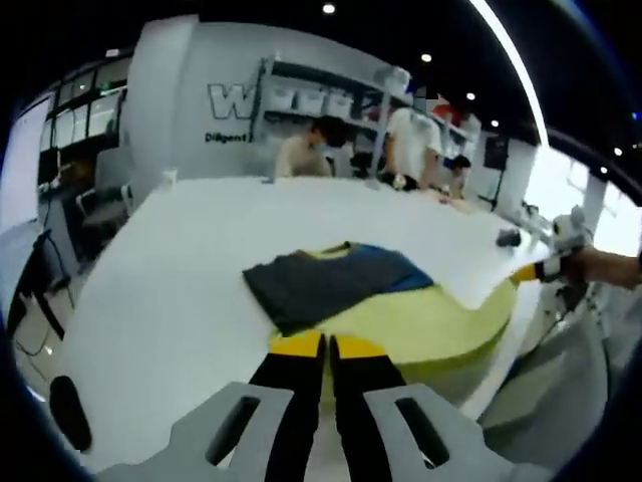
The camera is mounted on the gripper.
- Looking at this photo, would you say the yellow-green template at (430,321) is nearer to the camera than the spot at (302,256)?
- yes
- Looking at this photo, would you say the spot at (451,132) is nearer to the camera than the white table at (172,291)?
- no
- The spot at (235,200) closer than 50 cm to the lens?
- no
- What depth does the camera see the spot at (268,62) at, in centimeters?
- 151.4 cm
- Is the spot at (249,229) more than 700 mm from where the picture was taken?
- no
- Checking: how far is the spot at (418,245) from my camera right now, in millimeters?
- 577 mm
